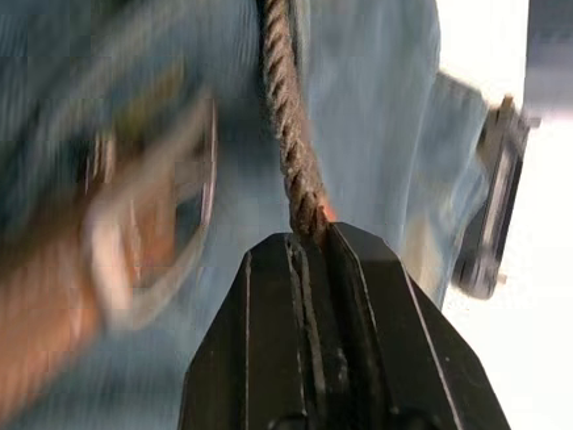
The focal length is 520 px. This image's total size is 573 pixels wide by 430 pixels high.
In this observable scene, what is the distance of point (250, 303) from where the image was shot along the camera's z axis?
0.219ft

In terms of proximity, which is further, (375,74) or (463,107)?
(463,107)

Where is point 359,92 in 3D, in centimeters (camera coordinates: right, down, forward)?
(3.2, -5.4, 22.4)

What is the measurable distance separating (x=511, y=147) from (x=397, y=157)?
0.831ft

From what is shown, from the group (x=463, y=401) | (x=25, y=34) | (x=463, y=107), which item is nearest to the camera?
(x=463, y=401)

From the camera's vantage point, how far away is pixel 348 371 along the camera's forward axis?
0.210 ft

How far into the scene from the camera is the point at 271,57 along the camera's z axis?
0.340 ft

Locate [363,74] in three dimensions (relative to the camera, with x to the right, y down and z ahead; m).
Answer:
(0.034, -0.062, 0.224)

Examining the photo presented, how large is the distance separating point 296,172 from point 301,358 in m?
0.041

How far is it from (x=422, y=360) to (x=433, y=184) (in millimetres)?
278

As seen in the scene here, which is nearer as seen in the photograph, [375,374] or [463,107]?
[375,374]

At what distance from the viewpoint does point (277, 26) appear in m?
0.105

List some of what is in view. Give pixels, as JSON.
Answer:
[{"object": "buckle", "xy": [151, 224]}]

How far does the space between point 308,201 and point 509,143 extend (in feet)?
1.391

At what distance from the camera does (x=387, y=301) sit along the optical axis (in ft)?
0.219

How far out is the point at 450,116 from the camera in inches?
12.47

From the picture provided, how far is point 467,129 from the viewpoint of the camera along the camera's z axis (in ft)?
1.076

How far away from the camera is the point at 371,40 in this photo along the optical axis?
219 mm
